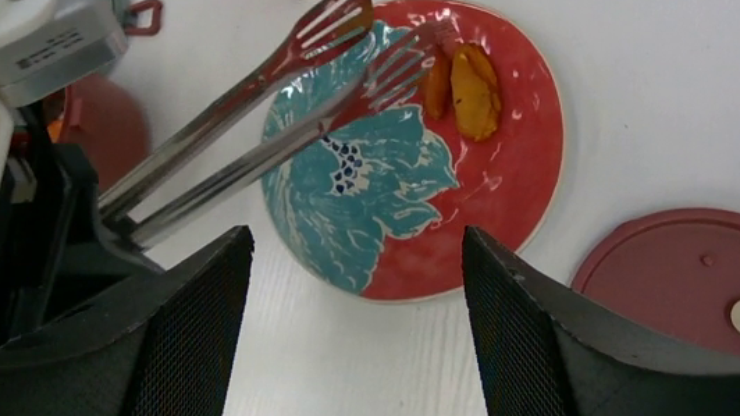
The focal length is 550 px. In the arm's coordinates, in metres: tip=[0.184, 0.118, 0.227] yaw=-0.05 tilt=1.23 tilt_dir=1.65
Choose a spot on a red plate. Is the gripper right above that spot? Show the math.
Red plate: pixel (509, 174)
Going straight down, the gripper lands at: (477, 299)
Offset right in the picture ~ 0.028 m
Offset up in the picture ~ 0.075 m
Picture right, in the arm's axes = (cos(yaw), sin(yaw)) = (cos(-0.05), sin(-0.05)) = (0.999, -0.050)
Picture up, in the arm's axes = (-sin(yaw), cos(yaw)) = (0.050, 0.999)
Move = offset right * picture right + offset up * picture up = 0.028 * (0.999, -0.050) + 0.075 * (0.050, 0.999) = (0.032, 0.074) m
Target = tip + move = (0.184, 0.118) + (0.032, 0.074) = (0.216, 0.192) m
Length of the move = sqrt(0.032**2 + 0.074**2) = 0.081 m
Lined up (within 0.02 m)? 0.081 >= 0.02, so no
